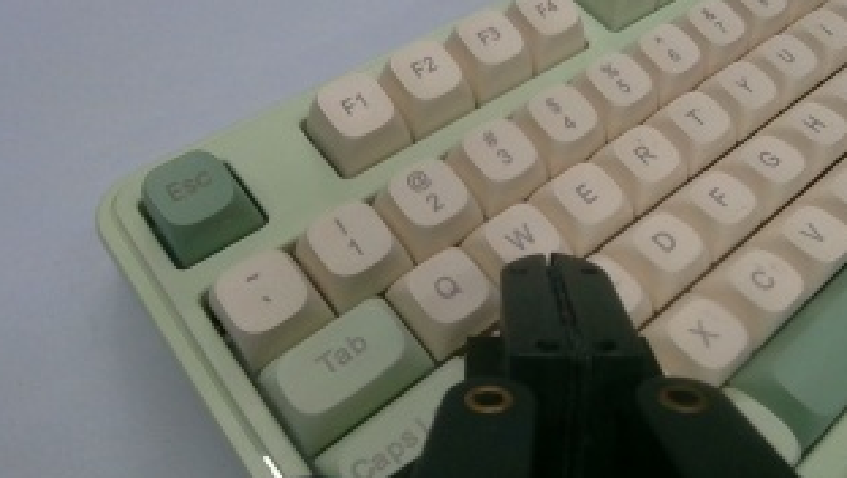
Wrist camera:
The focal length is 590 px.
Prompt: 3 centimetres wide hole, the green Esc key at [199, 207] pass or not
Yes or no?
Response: yes

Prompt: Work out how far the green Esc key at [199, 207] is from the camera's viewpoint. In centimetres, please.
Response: 11 centimetres

